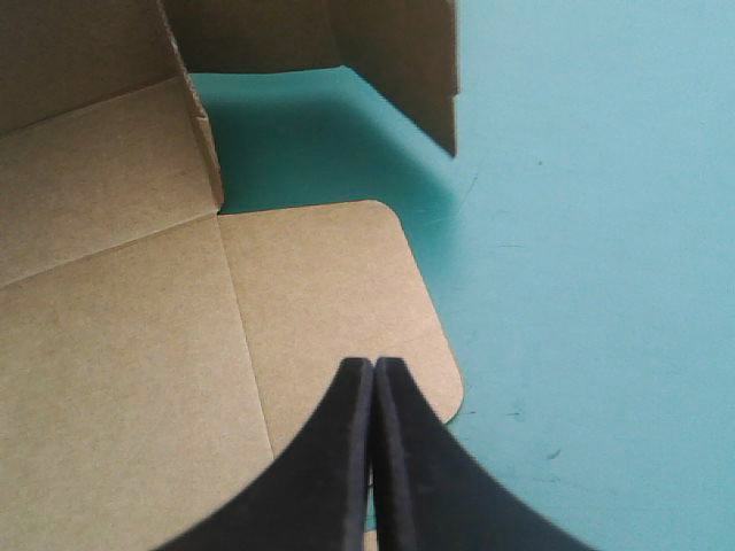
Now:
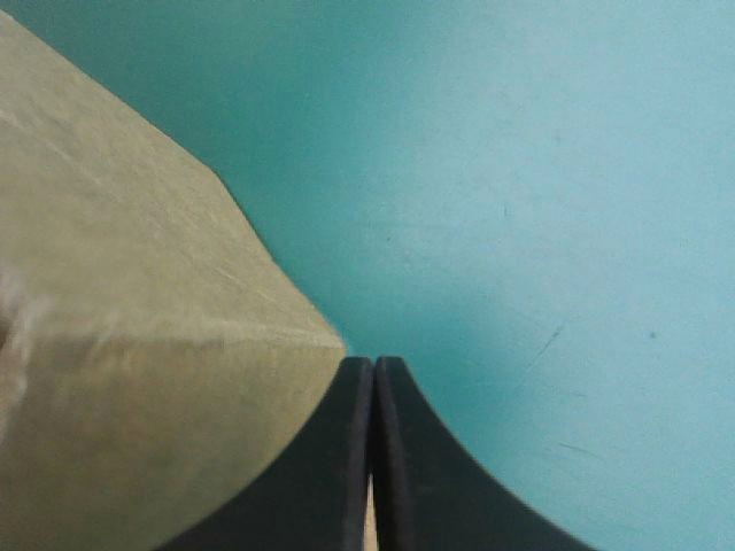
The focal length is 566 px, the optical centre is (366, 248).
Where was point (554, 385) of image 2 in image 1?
[484, 209]
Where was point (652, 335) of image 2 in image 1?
[541, 163]
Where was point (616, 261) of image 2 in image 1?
[504, 126]
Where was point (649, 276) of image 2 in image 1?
[528, 129]
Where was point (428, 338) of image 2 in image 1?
[388, 201]
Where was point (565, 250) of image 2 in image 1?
[469, 127]
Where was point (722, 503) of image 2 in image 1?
[625, 256]
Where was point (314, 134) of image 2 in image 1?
[282, 97]
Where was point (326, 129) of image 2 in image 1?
[291, 92]
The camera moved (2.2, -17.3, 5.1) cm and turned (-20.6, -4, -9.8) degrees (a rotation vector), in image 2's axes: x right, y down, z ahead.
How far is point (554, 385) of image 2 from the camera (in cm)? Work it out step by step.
In image 1: (484, 209)
Lens distortion: small
Corrected for the turn = (484, 209) rotated by (20.6, 4, 9.8) degrees = (563, 16)
Shift in y = 16 - 385 = -369 px
Pixels from centre = 16 - 248 = -232 px
Depth = (focal length · move down - pixels from centre · move ahead) / shift = (566 · (-17.3) - (-232) · 5.1) / (-369) = (-9791.8 - (-1183.2)) / (-369) = -8608.6 / (-369) = 23.3 cm
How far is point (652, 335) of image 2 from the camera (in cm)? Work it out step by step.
In image 1: (541, 163)
Lens distortion: small
Corrected for the turn = (541, 163) rotated by (20.6, 4, 9.8) degrees = (643, -30)
Shift in y = -30 - 335 = -365 px
Pixels from centre = -30 - 248 = -278 px
Depth = (focal length · move down - pixels from centre · move ahead) / shift = (566 · (-17.3) - (-278) · 5.1) / (-365) = (-9791.8 - (-1417.8)) / (-365) = -8374 / (-365) = 22.9 cm
